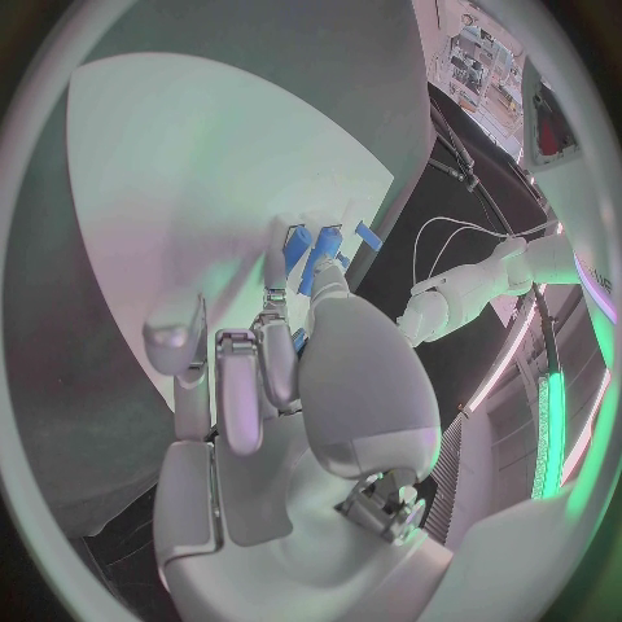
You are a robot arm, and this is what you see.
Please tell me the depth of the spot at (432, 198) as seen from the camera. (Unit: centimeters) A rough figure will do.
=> 53 centimeters
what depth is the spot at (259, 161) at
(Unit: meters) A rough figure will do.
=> 0.08 meters
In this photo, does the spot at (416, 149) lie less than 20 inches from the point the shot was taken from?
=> yes
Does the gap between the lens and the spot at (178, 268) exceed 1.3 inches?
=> yes
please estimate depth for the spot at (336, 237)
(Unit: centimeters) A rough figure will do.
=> 15 centimeters
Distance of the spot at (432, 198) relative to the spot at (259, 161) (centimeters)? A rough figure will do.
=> 76 centimeters
